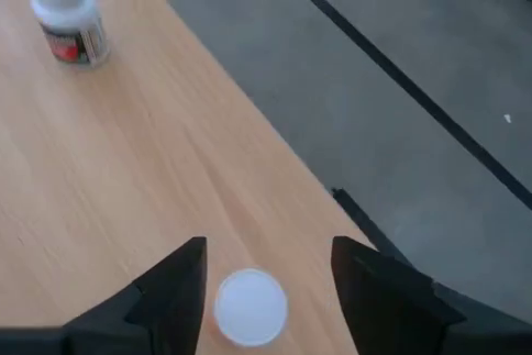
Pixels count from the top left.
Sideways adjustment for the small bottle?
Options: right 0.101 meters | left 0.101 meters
left 0.101 meters

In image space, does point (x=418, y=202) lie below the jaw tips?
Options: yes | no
no

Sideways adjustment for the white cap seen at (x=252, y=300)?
Left 0.004 meters

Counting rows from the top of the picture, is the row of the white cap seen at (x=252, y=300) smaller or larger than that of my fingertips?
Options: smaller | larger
larger

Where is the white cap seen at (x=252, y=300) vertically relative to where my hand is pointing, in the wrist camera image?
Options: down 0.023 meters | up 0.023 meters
down 0.023 meters

